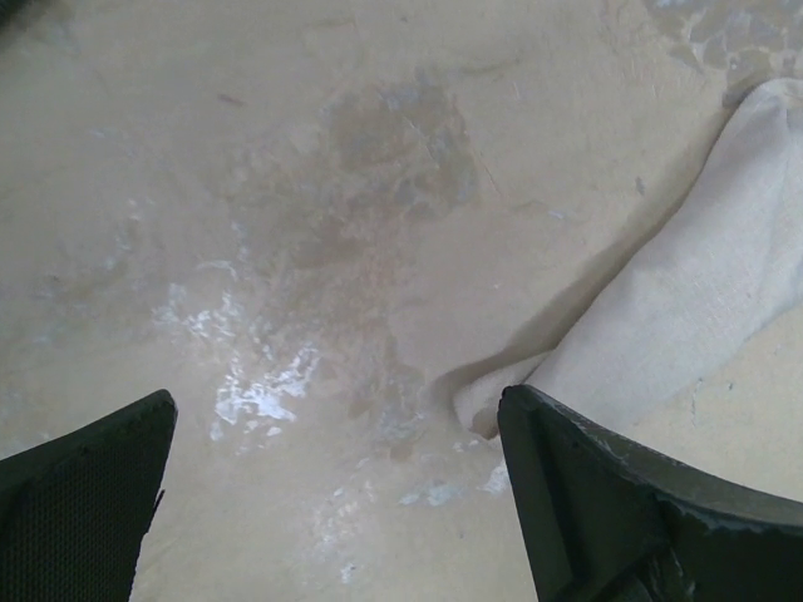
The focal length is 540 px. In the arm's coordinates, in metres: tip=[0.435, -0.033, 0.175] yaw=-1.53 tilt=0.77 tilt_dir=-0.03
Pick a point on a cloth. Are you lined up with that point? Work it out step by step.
Cloth: pixel (784, 220)
Where the gripper would land, going straight down: (339, 332)
Error right in the image ~ 0.238 m
Error up in the image ~ 0.062 m
Image right, in the arm's axes = (cos(yaw), sin(yaw)) = (cos(-1.53), sin(-1.53)) = (0.041, -0.999)
Image up, in the arm's axes = (-sin(yaw), cos(yaw)) = (0.999, 0.041)
Move = error right * image right + error up * image up = 0.238 * (0.041, -0.999) + 0.062 * (0.999, 0.041) = (0.072, -0.235) m
Target = tip + move = (0.435, -0.033) + (0.072, -0.235) = (0.507, -0.268) m
Length of the move = sqrt(0.072**2 + (-0.235)**2) = 0.246 m
Lined up (within 0.02 m)? 0.246 >= 0.02, so no
